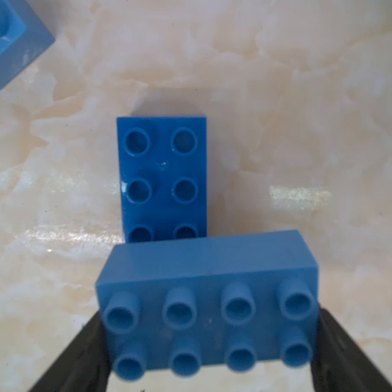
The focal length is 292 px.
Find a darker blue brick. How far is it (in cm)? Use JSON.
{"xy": [162, 177], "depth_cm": 10.3}
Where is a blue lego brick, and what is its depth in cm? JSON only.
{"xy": [208, 302], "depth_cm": 8.2}
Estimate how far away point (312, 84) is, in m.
0.121
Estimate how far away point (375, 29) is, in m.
0.118
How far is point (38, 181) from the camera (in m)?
0.124
